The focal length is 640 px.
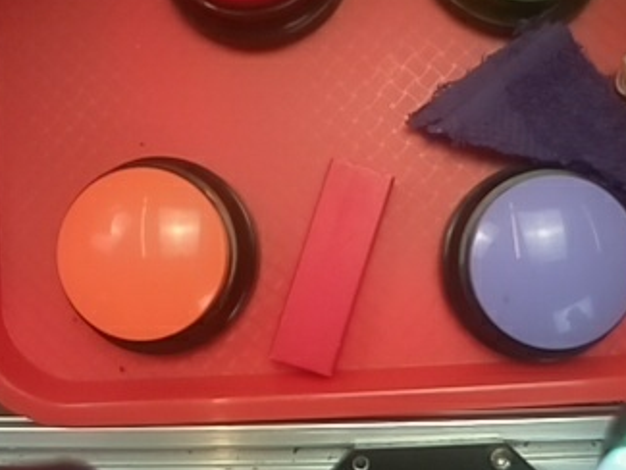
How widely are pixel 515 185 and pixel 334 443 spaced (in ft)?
0.449

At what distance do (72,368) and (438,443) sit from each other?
168 mm

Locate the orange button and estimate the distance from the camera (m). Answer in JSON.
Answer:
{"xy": [147, 253], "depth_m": 0.265}

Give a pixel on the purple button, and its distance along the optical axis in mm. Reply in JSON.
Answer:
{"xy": [553, 257], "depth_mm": 251}

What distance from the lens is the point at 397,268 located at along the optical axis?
28.7 centimetres

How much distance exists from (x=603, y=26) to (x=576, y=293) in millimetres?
135

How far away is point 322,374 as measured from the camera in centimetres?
27.7

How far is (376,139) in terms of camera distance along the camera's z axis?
0.295m

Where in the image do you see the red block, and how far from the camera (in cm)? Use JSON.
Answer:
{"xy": [332, 266], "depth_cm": 28.0}

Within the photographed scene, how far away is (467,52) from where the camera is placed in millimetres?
297

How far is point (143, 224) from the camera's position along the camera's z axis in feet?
0.873

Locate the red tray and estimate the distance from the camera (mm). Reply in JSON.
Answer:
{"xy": [2, 149], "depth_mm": 307}

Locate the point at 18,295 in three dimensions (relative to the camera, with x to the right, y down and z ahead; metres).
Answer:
(-0.136, 0.028, 0.299)

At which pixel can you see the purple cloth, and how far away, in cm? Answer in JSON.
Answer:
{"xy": [553, 116], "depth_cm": 27.5}

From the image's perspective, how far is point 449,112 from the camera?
0.285 m

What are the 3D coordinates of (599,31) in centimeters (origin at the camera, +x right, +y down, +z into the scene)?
(13.5, -9.7, 29.3)

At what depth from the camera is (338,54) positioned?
30.0 cm

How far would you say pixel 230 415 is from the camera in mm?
278

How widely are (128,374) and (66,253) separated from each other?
0.063m
